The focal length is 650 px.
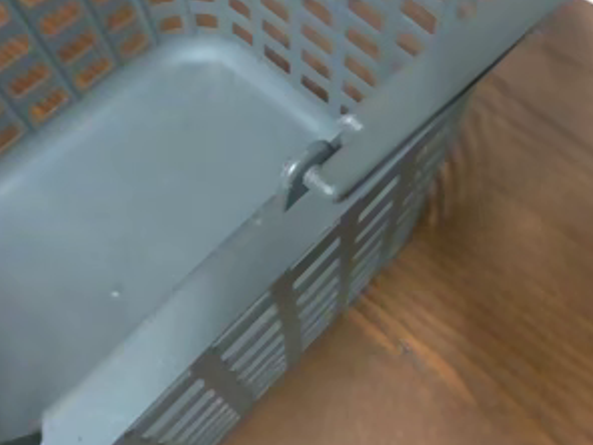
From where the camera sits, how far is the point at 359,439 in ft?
1.311

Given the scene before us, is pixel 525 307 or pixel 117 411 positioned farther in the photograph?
pixel 525 307

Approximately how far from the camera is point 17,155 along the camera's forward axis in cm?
46.4

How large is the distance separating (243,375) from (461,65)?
6.75 inches

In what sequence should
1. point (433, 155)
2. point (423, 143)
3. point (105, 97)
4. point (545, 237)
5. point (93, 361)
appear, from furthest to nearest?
point (105, 97)
point (545, 237)
point (93, 361)
point (433, 155)
point (423, 143)

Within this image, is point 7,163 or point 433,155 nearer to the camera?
point 433,155

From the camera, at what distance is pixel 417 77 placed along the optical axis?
0.169 metres

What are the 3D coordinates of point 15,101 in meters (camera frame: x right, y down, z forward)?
(-0.169, -0.073, 0.441)

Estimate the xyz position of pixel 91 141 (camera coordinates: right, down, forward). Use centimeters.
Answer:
(-13.5, -5.4, 47.7)

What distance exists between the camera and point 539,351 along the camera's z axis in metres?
0.412

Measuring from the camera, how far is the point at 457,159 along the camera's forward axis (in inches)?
18.96

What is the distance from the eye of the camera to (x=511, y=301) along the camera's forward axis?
1.408 ft

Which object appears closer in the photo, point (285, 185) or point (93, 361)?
point (285, 185)

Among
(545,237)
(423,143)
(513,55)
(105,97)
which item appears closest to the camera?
(423,143)

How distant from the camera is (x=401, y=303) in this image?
43.6 cm

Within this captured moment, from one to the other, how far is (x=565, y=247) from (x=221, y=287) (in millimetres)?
358

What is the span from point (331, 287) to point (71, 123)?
10.03 inches

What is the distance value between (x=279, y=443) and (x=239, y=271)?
281mm

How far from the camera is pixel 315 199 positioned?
0.532 ft

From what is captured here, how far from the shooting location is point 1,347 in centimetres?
42.2

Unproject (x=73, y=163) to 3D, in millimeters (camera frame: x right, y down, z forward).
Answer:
(-145, -38, 470)

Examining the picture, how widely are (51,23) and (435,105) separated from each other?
34.5cm

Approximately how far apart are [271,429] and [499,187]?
9.27 inches
